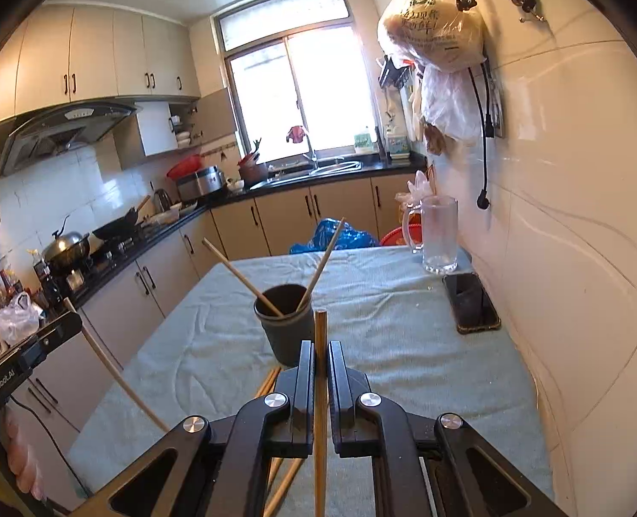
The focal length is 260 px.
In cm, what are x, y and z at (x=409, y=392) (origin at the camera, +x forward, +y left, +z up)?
(28.7, -11.8, -17.0)

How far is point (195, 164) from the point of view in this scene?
6.326 feet

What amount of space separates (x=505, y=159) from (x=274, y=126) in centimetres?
196.3

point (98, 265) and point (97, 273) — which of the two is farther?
point (98, 265)

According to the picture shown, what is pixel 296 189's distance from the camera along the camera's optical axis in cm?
156.1

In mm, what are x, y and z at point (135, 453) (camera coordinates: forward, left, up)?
(225, 270, -277)

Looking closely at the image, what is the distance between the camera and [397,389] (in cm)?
29.8

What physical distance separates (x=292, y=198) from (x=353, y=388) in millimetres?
1580

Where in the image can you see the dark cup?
(285, 327)

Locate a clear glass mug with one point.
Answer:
(437, 236)

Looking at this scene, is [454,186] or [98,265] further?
[98,265]

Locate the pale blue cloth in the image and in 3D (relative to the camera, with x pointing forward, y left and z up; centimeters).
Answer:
(385, 347), at (36.9, -10.1, -13.4)

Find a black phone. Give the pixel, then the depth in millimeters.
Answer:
(472, 303), 399 millimeters

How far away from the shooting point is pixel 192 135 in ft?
6.49

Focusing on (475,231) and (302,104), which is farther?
(302,104)

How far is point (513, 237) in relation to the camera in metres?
0.49

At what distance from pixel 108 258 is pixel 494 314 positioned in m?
1.50

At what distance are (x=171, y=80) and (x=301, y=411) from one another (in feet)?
7.49

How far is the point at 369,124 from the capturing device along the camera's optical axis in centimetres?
187.7

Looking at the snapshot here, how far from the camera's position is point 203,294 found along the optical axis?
0.63 meters

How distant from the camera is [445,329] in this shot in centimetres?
37.4
